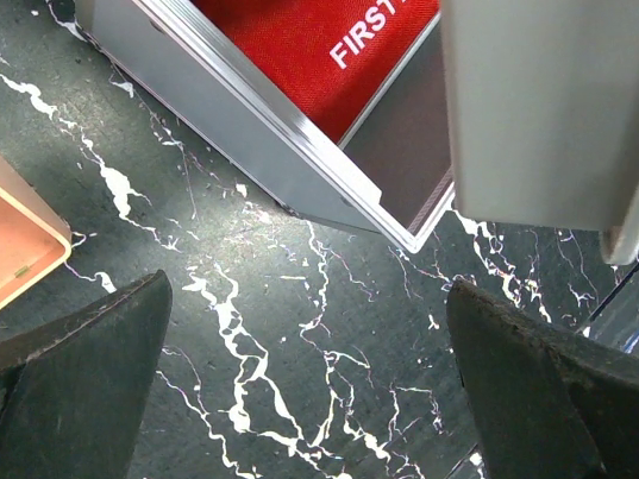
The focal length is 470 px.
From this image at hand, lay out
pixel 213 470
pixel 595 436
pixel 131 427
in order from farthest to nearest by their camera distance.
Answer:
pixel 213 470
pixel 131 427
pixel 595 436

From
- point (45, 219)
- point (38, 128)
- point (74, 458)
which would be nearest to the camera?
point (74, 458)

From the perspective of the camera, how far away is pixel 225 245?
0.914 feet

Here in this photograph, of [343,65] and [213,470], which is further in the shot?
[213,470]

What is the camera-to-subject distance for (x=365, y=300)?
33.2 cm

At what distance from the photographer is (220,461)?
301 mm

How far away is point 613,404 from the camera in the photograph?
68 millimetres

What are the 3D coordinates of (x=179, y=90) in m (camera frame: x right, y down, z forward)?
(-0.063, -0.066, 0.205)

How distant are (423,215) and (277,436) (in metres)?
0.201

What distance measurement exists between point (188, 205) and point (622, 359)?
22.5 centimetres

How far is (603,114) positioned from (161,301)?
12.3 cm

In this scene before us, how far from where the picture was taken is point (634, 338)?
19.66 inches

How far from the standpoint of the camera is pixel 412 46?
0.939 ft

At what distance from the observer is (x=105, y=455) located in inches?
4.18

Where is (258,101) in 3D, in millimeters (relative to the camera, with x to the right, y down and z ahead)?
(-20, -46, 155)

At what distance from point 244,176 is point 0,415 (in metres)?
0.216

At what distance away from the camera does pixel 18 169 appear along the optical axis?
224 mm

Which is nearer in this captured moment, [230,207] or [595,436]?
[595,436]

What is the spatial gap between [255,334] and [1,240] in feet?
0.488

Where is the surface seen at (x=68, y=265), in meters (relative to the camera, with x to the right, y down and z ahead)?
(-0.132, 0.014, 0.241)

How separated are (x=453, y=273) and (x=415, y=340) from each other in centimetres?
6.0

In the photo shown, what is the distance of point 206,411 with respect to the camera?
0.291 metres

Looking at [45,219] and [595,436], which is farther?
[45,219]
